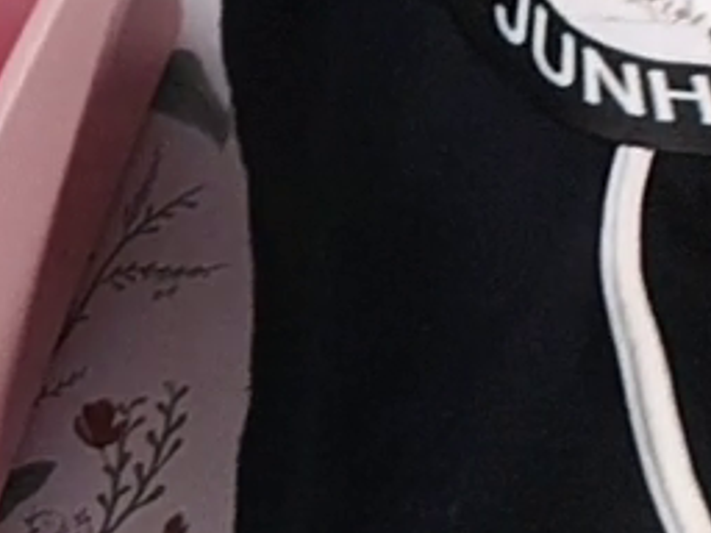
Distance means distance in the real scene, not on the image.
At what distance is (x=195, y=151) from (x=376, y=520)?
107 millimetres

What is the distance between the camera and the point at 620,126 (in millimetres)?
230

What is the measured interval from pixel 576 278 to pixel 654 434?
4.0 cm

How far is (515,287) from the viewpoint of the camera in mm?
208

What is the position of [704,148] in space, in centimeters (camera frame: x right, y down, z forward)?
(8.9, -2.9, 23.0)

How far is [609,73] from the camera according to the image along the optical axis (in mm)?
236

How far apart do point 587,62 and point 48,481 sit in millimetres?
168

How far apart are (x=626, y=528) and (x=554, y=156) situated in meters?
0.088

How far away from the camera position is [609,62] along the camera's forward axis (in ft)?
0.784

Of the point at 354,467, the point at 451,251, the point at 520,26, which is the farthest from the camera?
the point at 520,26

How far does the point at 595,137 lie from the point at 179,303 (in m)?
0.110

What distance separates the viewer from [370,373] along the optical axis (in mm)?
186

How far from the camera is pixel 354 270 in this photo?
0.189 metres

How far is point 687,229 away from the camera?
22.1 cm

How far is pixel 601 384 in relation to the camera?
0.670 feet

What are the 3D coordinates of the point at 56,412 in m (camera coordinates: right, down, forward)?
(-0.070, 0.035, 0.213)

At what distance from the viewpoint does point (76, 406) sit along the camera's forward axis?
0.213 m

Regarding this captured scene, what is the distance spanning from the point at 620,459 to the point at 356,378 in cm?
6.2

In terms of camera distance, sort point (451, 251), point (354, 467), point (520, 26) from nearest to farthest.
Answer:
point (354, 467) → point (451, 251) → point (520, 26)

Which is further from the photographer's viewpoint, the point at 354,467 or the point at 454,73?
the point at 454,73

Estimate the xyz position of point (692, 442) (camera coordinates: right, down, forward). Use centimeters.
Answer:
(7.5, 3.9, 20.0)

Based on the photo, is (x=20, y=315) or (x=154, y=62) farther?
(x=154, y=62)
